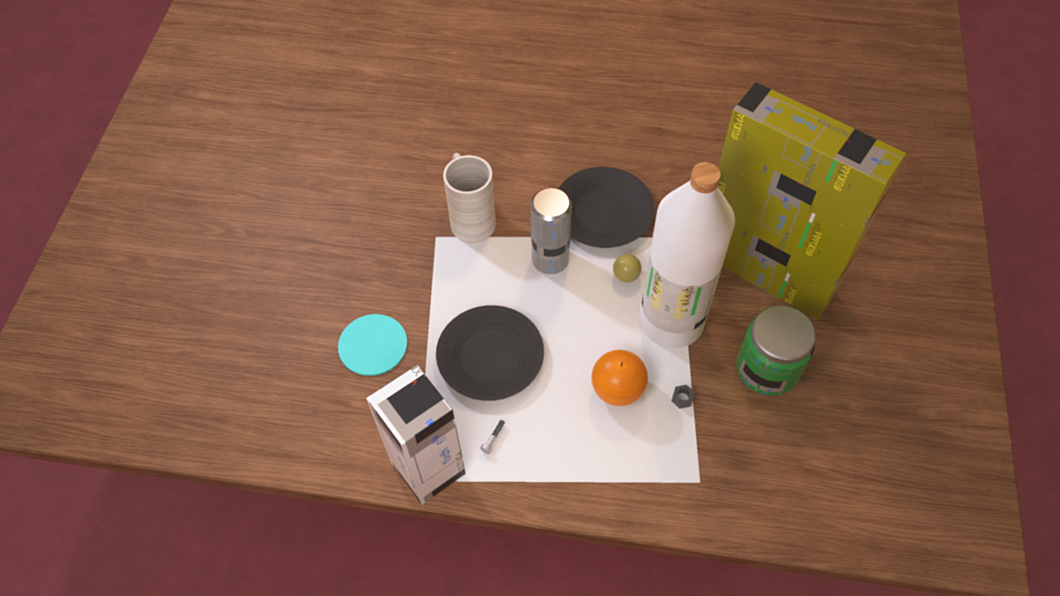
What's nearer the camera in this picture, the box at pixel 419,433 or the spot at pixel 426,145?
box at pixel 419,433
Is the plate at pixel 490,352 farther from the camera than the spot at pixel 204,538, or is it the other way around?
spot at pixel 204,538
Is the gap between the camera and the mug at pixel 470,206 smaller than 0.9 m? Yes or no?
no
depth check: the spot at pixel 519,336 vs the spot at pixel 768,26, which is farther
spot at pixel 768,26
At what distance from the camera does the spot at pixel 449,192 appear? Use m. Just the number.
1.24
